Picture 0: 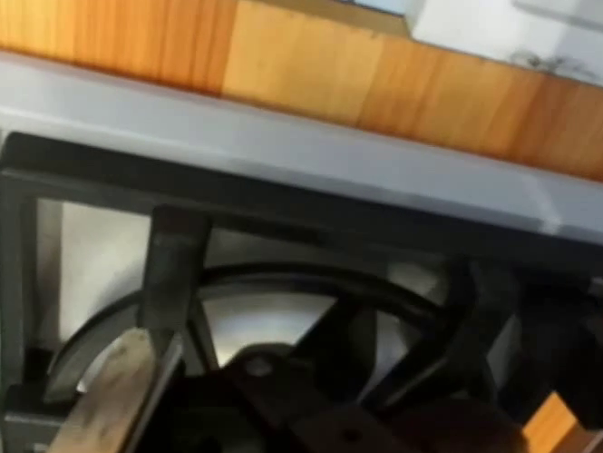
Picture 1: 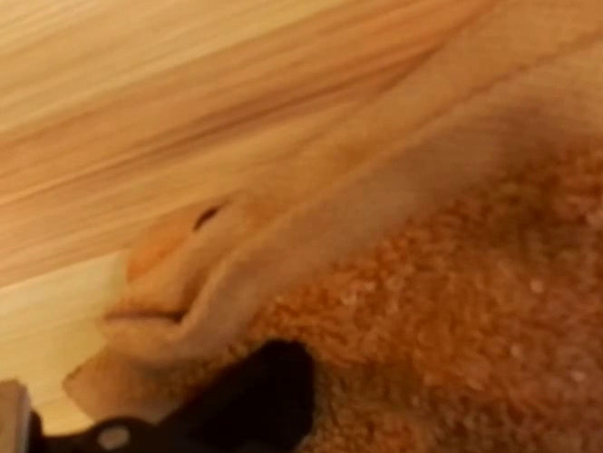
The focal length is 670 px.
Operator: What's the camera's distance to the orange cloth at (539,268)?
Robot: 12 cm
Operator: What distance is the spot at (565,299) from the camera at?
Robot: 12 cm
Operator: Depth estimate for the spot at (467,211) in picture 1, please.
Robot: 12 cm
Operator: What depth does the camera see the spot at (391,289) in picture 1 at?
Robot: 13 cm
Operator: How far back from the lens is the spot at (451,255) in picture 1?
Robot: 12 cm
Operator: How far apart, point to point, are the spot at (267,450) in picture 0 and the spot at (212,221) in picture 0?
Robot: 5 cm
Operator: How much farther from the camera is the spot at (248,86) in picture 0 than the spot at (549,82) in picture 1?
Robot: 4 cm
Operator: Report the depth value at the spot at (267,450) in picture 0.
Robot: 11 cm
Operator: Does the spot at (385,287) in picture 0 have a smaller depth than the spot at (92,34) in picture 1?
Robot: no
